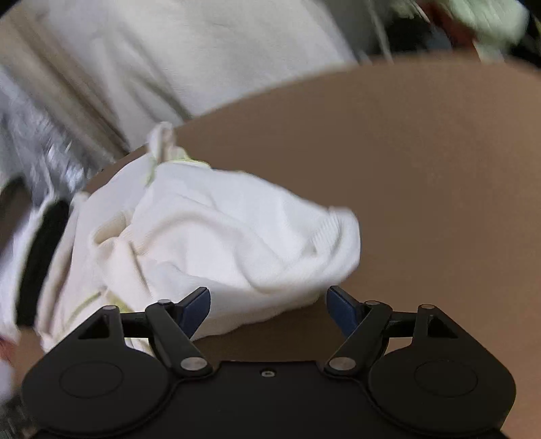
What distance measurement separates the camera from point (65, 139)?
948 mm

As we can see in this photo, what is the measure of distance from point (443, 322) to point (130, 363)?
0.325ft

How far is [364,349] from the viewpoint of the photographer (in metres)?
0.063

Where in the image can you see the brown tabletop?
(423, 189)

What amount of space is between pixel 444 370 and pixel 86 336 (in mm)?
107

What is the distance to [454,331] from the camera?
2.49 inches

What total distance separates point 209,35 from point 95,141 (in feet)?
3.272

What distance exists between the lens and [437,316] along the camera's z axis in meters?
0.075

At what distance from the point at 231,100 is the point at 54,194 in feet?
3.624

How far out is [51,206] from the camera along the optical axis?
0.454 meters

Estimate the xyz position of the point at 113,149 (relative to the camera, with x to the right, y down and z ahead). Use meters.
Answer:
(-0.851, -0.496, 1.137)

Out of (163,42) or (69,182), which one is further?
(69,182)

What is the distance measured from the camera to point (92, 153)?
1.064 metres

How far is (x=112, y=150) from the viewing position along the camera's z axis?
113.4 centimetres

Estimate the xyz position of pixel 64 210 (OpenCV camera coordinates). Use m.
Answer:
(-0.513, -0.074, 0.481)

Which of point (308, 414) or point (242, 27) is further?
point (242, 27)

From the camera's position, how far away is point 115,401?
1.49 inches

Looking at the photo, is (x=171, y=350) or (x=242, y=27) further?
(x=242, y=27)
